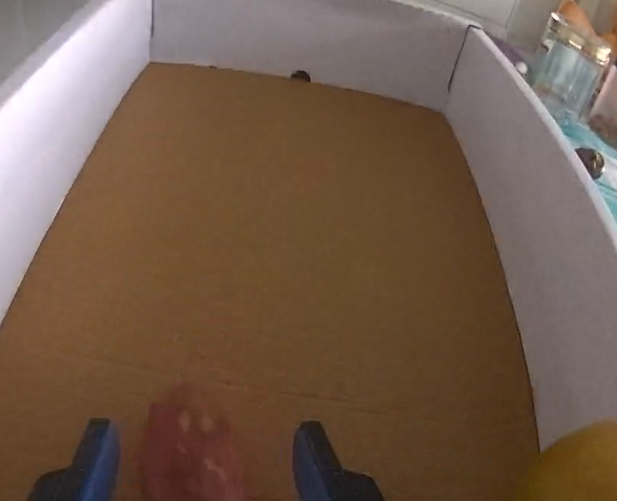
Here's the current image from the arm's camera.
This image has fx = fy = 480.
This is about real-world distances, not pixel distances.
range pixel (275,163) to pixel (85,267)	5.9 inches
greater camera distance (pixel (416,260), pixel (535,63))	pixel (535,63)
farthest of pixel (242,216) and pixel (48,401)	pixel (242,216)
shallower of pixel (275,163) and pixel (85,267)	pixel (85,267)
